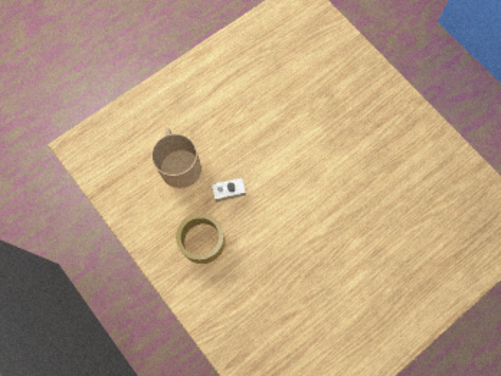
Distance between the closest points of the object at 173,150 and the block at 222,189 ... 3.7 centimetres
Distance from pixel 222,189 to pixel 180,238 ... 13.6 centimetres
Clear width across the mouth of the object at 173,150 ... 8.7 centimetres
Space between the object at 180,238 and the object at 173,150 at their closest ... 7.8 centimetres
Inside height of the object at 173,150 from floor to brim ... 7.7 centimetres
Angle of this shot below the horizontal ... 71 deg
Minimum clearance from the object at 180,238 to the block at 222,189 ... 4.2 centimetres
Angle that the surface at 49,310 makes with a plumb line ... 0 deg
